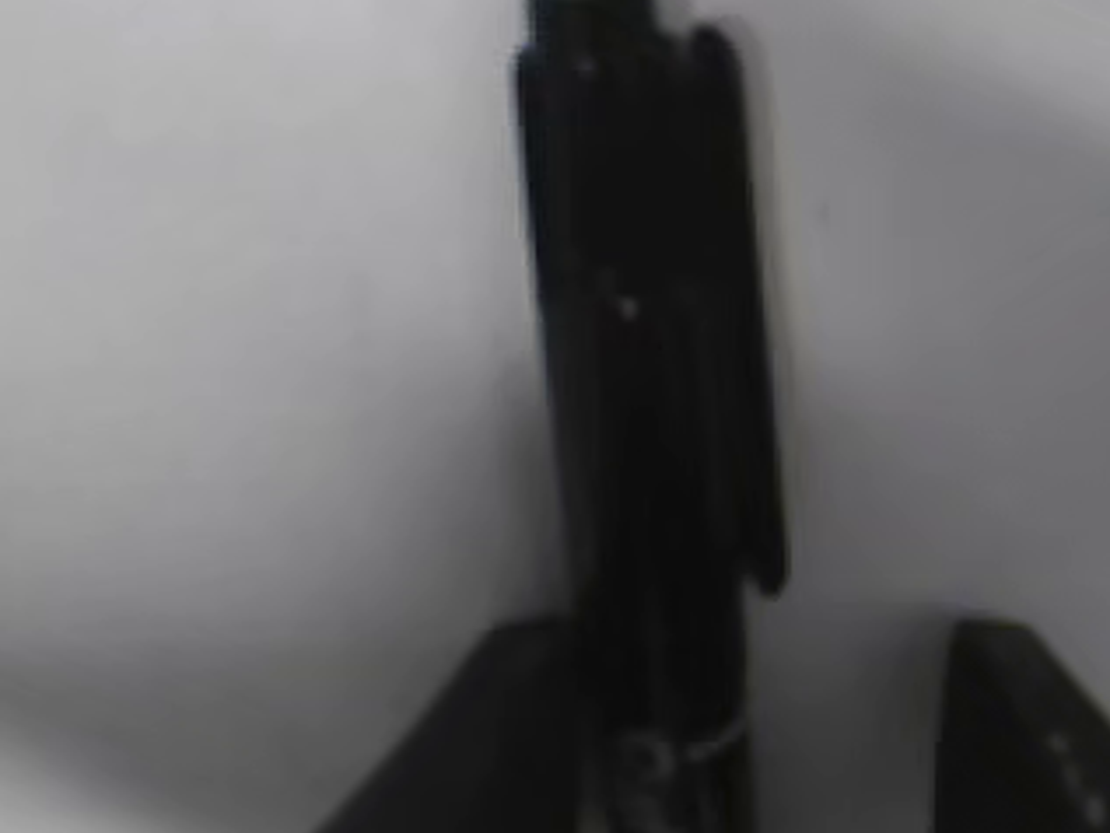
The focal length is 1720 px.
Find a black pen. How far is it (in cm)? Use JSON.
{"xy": [628, 106], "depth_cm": 9.5}
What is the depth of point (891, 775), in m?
0.125
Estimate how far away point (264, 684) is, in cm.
11.8
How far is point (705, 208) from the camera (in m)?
0.100
